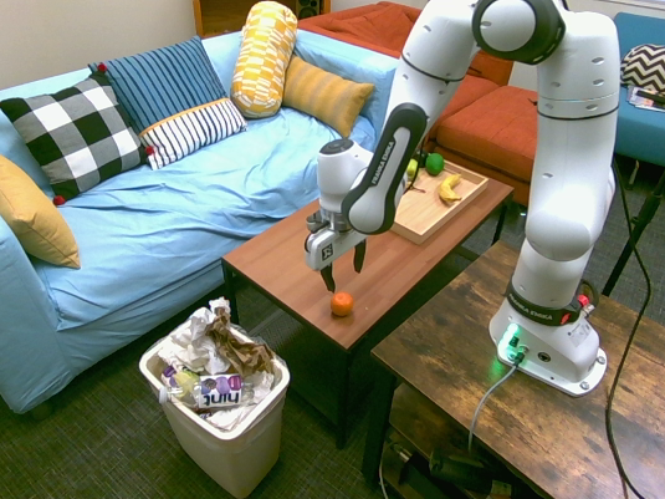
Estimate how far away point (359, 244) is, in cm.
111.1
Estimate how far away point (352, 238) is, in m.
1.069
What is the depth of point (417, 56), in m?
0.766
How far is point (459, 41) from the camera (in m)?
0.734
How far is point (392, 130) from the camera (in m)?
0.795
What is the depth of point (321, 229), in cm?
100.3
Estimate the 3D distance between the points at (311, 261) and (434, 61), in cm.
47.0
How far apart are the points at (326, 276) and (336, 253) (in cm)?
7.1
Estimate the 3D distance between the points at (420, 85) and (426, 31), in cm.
8.1
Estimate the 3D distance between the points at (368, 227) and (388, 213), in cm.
4.4
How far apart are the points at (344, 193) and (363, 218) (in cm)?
11.4
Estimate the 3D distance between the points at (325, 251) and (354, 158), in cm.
21.1
